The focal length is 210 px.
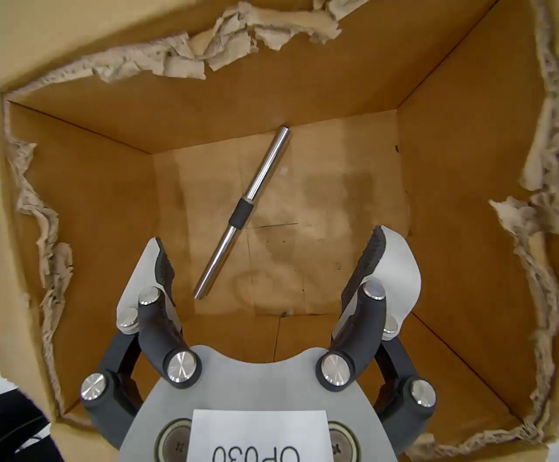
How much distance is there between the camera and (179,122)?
0.630 ft

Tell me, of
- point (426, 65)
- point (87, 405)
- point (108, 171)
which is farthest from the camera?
point (108, 171)

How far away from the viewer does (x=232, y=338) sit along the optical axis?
0.22m

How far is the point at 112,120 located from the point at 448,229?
287 mm

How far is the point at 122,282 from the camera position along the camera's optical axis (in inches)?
8.00

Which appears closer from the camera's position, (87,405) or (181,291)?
(87,405)

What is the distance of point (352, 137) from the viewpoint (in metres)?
0.23

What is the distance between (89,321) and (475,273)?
29.2 cm

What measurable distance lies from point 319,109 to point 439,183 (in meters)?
0.13

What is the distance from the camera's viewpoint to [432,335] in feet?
0.56

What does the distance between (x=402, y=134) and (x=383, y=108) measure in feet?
0.11

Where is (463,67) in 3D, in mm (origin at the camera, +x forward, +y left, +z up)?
(119, -128, 101)

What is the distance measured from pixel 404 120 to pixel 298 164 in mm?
118

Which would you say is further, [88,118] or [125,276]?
[125,276]

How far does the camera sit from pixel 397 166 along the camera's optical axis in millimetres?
222

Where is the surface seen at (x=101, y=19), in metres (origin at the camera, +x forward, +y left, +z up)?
(0.096, 0.085, 0.105)

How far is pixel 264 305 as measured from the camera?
0.834 feet

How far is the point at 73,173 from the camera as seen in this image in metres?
0.16

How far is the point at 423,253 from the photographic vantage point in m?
0.19

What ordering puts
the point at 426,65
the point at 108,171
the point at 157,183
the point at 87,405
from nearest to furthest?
the point at 87,405, the point at 426,65, the point at 108,171, the point at 157,183

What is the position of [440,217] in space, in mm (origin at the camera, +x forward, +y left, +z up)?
(161, -141, 4)

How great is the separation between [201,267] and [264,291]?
3.33 inches

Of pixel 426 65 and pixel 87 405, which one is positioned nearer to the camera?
pixel 87 405
